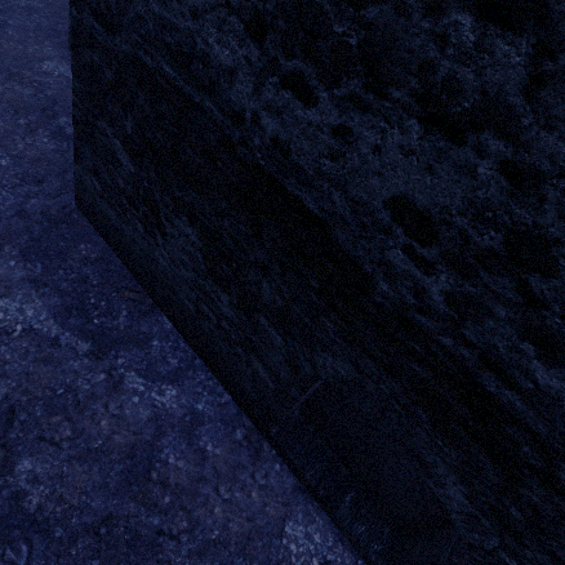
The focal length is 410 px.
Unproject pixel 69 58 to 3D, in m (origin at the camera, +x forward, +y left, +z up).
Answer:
(6.80, 3.60, 3.79)

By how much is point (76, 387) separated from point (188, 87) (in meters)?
2.72

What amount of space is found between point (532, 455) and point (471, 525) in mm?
793

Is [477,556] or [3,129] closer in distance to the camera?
[477,556]

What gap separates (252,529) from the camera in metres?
3.49

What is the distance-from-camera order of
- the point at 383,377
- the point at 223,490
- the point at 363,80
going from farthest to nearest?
the point at 223,490, the point at 383,377, the point at 363,80

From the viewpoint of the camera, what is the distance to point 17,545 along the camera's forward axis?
2.92m

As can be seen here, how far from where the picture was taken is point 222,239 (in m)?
3.10

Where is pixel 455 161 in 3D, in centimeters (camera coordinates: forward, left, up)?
(171, -72, 50)

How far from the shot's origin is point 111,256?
15.3ft

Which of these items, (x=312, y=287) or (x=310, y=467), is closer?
(x=312, y=287)

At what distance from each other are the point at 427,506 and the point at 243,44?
3.53 meters

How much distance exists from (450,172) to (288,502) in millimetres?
3180

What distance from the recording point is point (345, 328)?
2588 mm

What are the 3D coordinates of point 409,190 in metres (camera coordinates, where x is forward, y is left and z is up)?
(1.90, -0.59, 0.43)

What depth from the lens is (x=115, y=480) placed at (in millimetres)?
3356

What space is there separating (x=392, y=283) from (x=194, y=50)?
73.2 inches

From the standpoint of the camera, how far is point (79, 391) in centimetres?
367

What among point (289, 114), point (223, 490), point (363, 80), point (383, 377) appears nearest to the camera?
point (363, 80)

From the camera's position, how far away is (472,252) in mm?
1825

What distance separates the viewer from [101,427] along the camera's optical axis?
3553 millimetres

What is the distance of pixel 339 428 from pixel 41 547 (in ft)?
7.94

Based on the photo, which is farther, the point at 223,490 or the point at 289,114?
the point at 223,490
